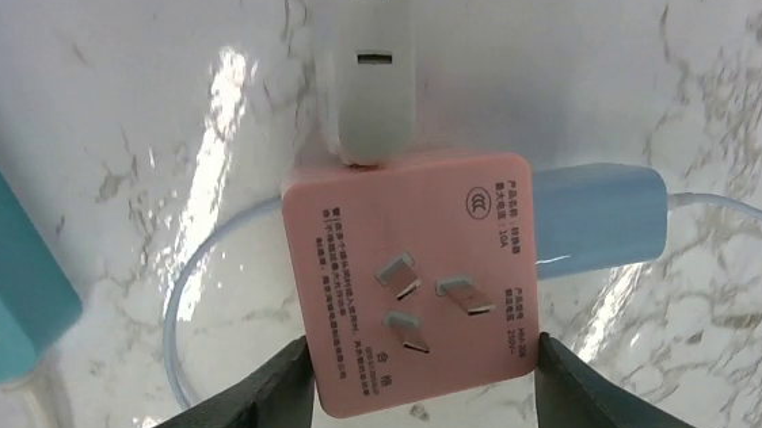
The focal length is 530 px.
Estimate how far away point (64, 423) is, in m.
0.201
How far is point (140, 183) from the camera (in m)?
0.170
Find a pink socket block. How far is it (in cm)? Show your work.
Position in the image: (449, 216)
Opposite edges: (300, 298), (535, 262)
Apparent size = √((535 - 300)² + (298 - 262)²) = 238 px
Physical size ≈ 5.6 cm
Distance from the camera = focal length · physical size / apparent size = 530 · 5.6 / 238 = 12.5 cm
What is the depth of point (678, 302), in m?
0.228
